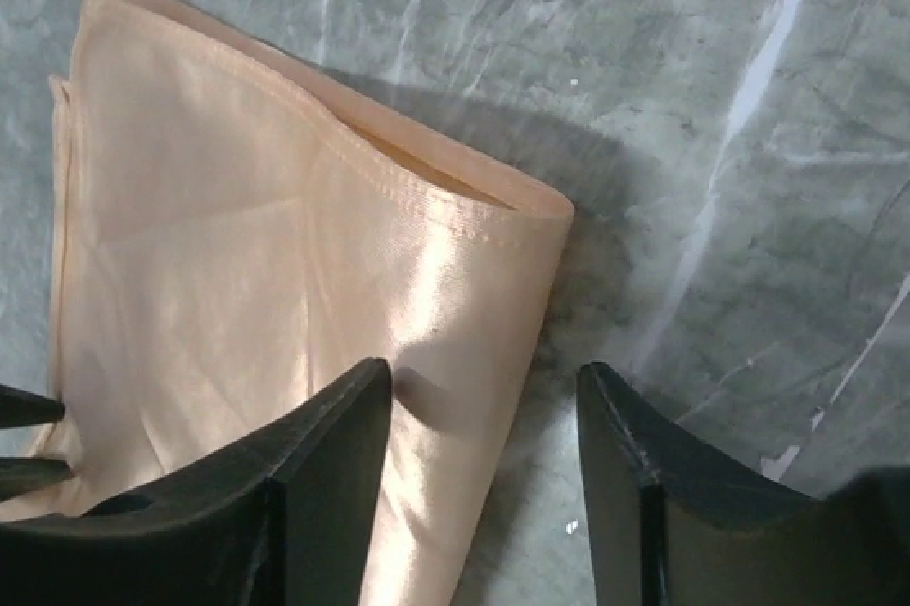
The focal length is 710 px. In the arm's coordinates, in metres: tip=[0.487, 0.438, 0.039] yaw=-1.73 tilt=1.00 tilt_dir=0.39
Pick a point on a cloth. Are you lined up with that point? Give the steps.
Cloth: pixel (247, 239)
Spot straight below the gripper: (505, 369)
Offset right in the picture ≈ -0.106 m
Offset up in the picture ≈ 0.028 m
Picture right, in the arm's axes = (cos(yaw), sin(yaw)) = (cos(-1.73), sin(-1.73)) = (-0.159, -0.987)
Picture up, in the arm's axes = (-sin(yaw), cos(yaw)) = (0.987, -0.159)
Move = offset right × picture right + offset up × picture up = -0.106 × (-0.159, -0.987) + 0.028 × (0.987, -0.159) = (0.044, 0.100) m
Goal = tip + move = (0.487, 0.438) + (0.044, 0.100) = (0.531, 0.538) m
Distance to move = √(0.044² + 0.100²) = 0.109 m
Lined up (within 0.02 m)? 0.109 ≥ 0.02, so no
